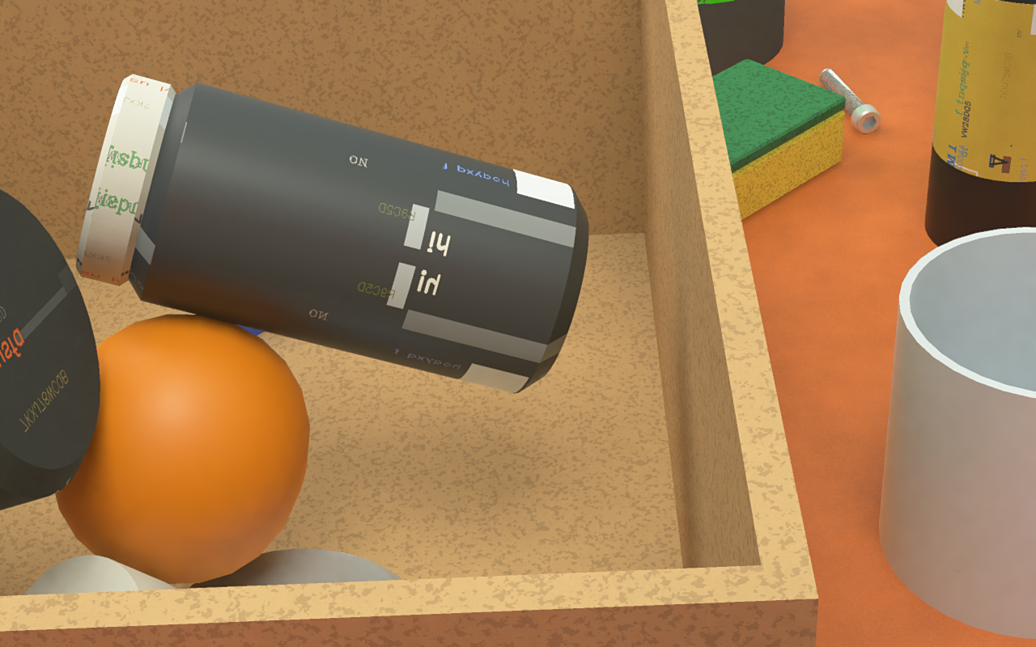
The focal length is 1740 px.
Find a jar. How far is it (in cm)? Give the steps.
Position in the image: (334, 234)
Edges: (95, 173), (579, 294)
Size in pixels = √((579 - 95)² + (294 - 173)²) = 499 px
True size ≈ 13.9 cm
Distance from the camera = focal length × true size / size in pixels = 1740 × 13.9 / 499 = 48.5 cm
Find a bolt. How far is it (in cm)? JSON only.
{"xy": [854, 106], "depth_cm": 79.9}
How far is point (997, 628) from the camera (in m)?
0.536
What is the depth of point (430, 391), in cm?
64.9
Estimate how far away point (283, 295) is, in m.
0.490
